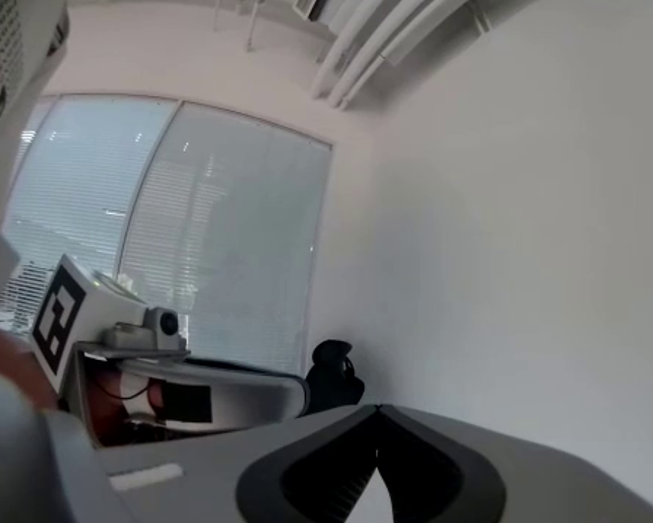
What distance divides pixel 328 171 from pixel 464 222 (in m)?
1.090

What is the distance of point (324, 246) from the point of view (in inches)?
58.07

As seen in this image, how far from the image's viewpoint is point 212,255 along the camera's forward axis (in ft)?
4.126

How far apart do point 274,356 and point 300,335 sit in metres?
0.204

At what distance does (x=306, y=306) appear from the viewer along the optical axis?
138.8cm

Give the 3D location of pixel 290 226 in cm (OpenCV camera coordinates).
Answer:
(-22.7, -22.2, 143.3)

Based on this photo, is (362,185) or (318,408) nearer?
(318,408)

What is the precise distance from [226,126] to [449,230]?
1.521 metres

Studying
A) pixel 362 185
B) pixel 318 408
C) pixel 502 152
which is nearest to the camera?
pixel 502 152

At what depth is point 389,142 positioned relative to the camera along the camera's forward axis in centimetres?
145.0

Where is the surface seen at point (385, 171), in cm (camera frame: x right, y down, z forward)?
(37.3, -61.6, 141.9)

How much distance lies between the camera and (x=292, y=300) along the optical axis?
1.363 m

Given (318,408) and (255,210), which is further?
(255,210)

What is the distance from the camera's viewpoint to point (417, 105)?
3.985 ft

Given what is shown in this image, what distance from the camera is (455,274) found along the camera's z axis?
73.0cm

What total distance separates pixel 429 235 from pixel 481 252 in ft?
0.968

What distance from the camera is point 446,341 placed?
694 millimetres

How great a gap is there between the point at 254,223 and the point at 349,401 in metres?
1.118

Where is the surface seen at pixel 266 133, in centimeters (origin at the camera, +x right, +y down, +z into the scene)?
(-43.4, -87.6, 146.8)

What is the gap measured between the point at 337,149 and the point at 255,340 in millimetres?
1435

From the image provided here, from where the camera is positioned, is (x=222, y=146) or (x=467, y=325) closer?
(x=467, y=325)

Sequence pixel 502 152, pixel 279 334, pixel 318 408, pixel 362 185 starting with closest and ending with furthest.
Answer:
pixel 502 152
pixel 318 408
pixel 279 334
pixel 362 185

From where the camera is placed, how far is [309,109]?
1601 mm
